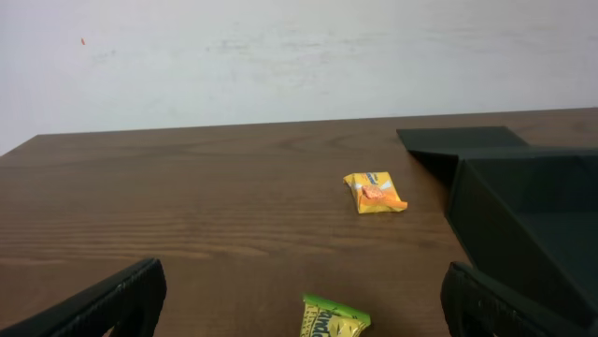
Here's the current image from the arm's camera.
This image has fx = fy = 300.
Which statement about distance from the camera is false: the green packet at (333,319) is nearer or the yellow biscuit packet at (372,187) is nearer?
the yellow biscuit packet is nearer
Suppose a leash fixed at the camera lets a toy go as far as the green packet at (333,319) at most. Could the toy get to the yellow biscuit packet at (372,187)?
no
